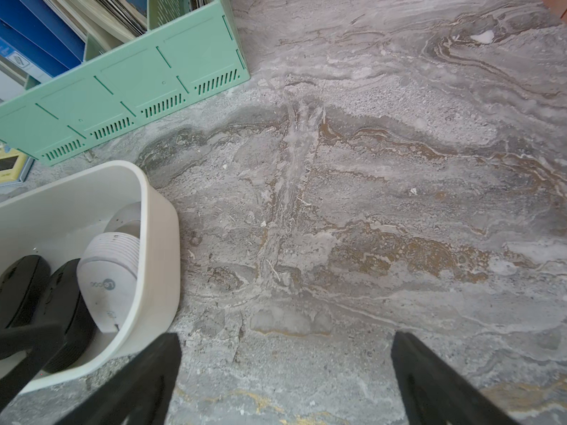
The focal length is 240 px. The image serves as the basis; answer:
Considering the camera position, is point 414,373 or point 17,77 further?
point 17,77

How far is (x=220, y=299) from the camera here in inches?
8.85

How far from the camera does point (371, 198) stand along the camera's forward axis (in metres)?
0.224

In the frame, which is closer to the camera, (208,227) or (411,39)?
(208,227)

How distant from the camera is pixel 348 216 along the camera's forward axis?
0.223m

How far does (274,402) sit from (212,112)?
305 millimetres

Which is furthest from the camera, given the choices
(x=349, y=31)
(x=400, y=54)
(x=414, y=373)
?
(x=349, y=31)

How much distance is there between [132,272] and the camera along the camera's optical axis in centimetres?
18.8

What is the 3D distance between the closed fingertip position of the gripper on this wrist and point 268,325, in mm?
119

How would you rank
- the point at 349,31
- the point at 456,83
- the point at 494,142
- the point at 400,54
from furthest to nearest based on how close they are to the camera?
the point at 349,31 > the point at 400,54 > the point at 456,83 > the point at 494,142

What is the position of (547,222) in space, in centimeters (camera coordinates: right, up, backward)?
(20.6, -0.7, -18.2)

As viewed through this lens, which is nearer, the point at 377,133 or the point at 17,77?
the point at 377,133

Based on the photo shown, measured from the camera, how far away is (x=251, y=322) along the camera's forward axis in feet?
0.692

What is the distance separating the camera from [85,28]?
0.907ft

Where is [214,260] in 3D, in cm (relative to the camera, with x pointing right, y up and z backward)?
(-6.9, -4.5, -24.1)

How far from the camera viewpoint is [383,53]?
283mm

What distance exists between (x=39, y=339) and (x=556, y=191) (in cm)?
37.3

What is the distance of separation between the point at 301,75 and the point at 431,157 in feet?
0.600

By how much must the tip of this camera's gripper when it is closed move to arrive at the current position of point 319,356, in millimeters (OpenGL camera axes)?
(26, -56, -93)

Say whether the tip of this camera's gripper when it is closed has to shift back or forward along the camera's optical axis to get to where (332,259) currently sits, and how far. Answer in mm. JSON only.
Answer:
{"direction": "forward", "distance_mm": 117}

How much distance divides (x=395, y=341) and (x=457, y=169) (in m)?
0.184

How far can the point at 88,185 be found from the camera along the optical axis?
0.241 m

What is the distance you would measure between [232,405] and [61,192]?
9.91 inches

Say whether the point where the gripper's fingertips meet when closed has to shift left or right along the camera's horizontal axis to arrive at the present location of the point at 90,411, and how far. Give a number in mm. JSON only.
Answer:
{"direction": "left", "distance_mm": 50}

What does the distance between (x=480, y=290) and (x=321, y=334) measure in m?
0.124

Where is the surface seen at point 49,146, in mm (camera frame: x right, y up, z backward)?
(-322, 86, -332)

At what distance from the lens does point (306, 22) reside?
33.8 centimetres
